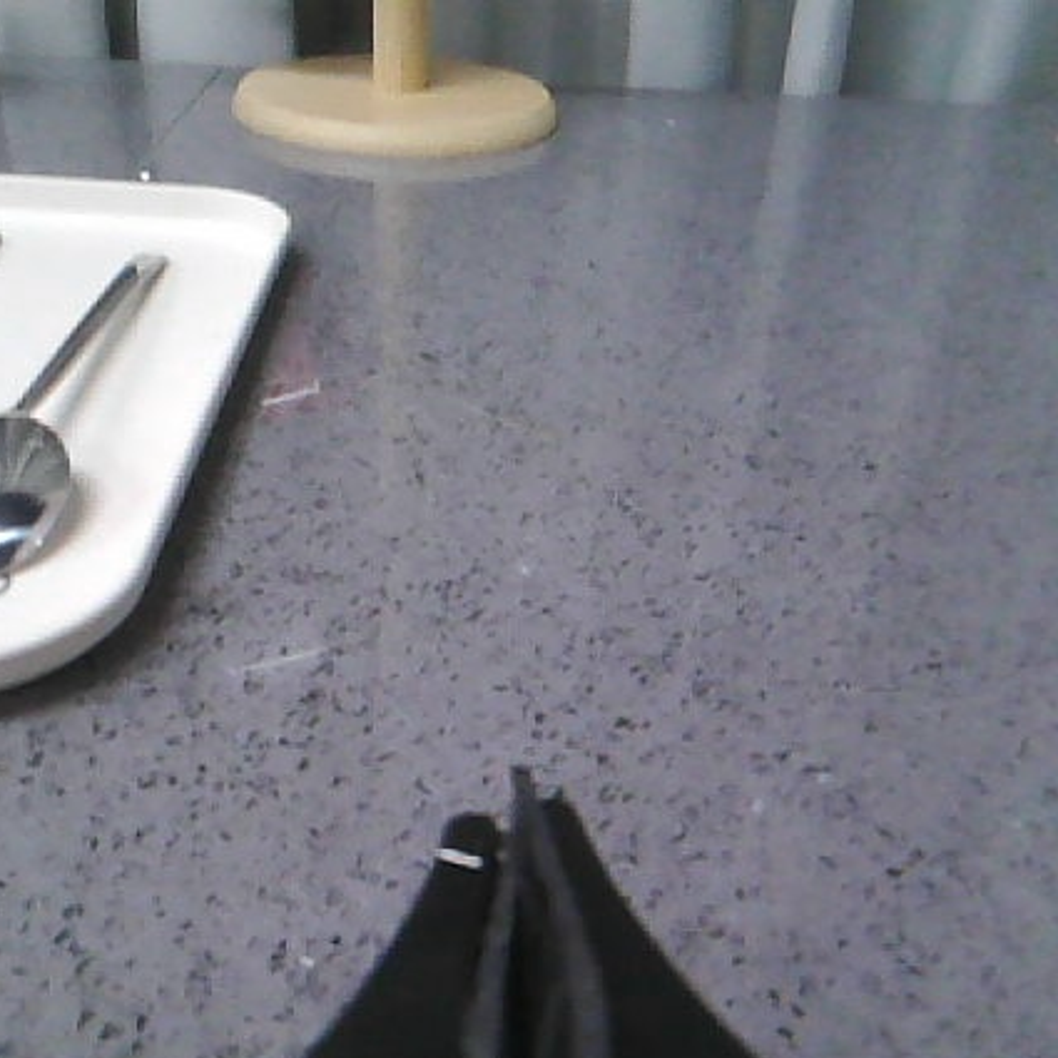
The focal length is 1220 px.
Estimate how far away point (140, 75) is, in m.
0.615
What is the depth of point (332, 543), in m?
0.264
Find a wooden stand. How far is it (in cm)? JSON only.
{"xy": [394, 100], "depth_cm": 54.8}
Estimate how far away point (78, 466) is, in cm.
28.4
